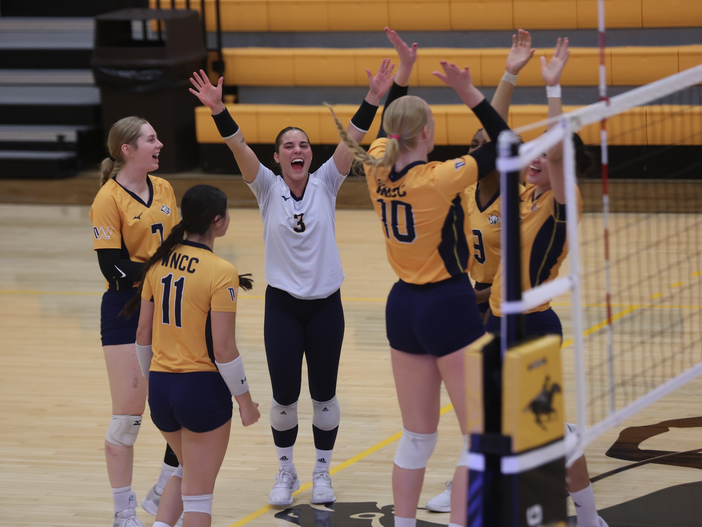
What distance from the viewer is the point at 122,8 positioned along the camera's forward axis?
27046 millimetres

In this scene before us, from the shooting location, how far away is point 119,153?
26.6ft

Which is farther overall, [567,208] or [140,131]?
[140,131]

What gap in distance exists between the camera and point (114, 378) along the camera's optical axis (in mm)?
7883

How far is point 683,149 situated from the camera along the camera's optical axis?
1984cm

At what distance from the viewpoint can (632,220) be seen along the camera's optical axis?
19.0 m

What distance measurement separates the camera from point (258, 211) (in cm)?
2202

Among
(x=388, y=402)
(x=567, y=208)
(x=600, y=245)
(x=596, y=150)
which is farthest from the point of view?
(x=596, y=150)

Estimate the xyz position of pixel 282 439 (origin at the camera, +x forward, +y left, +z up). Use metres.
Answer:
(8.49, 0.34, -0.86)

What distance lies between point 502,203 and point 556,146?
5.60 feet

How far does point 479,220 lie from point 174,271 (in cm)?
178

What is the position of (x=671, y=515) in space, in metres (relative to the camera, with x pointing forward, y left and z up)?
(7.72, -1.43, -1.12)

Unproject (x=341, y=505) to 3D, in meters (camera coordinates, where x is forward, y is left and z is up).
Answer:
(8.27, 0.04, -1.16)

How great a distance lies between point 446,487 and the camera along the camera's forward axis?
8469mm

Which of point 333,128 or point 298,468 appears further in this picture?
point 333,128

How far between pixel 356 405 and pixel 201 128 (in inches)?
473

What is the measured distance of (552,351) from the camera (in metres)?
4.59

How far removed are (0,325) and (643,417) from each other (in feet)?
21.7

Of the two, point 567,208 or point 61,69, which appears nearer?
point 567,208

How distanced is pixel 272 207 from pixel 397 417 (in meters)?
2.57

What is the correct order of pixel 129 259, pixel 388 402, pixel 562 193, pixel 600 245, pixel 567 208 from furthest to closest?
pixel 600 245 → pixel 388 402 → pixel 129 259 → pixel 562 193 → pixel 567 208

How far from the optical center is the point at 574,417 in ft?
32.4

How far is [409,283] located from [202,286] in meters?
0.78
